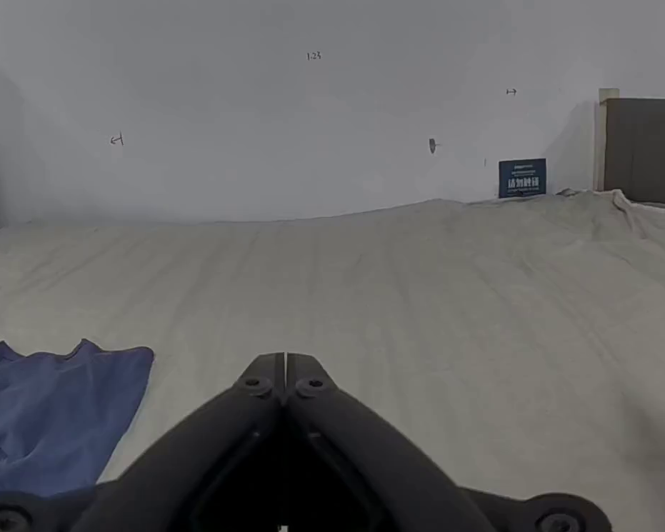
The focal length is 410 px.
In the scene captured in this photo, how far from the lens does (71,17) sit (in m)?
0.933

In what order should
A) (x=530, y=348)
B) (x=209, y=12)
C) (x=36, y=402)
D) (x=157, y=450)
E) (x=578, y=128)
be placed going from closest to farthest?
(x=157, y=450)
(x=36, y=402)
(x=530, y=348)
(x=209, y=12)
(x=578, y=128)

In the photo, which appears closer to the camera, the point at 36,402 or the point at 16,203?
the point at 36,402

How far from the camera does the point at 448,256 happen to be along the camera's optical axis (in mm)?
781

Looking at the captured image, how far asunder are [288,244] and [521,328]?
536 mm

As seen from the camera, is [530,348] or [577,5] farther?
[577,5]

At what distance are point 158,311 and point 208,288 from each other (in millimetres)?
107

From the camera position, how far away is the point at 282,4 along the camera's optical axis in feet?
3.193

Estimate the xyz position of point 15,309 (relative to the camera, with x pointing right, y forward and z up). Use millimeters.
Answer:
(-544, 566, -105)

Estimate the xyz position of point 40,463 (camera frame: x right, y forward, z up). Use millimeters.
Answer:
(-256, 286, -201)

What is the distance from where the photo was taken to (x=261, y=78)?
1052 millimetres

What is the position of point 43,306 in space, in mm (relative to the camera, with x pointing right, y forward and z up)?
(-492, 587, -94)

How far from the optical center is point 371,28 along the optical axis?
1012 mm

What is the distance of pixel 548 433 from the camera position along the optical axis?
0.354m

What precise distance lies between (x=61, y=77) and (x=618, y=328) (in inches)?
60.74

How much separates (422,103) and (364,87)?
17.9cm

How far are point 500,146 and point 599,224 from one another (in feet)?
1.436

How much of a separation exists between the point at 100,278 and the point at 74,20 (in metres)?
0.902

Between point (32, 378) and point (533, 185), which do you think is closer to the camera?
point (32, 378)

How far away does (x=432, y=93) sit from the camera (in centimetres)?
108.9

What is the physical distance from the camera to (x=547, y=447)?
0.339 meters

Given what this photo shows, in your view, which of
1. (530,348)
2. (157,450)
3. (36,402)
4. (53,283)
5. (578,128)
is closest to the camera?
(157,450)

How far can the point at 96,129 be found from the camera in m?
1.081
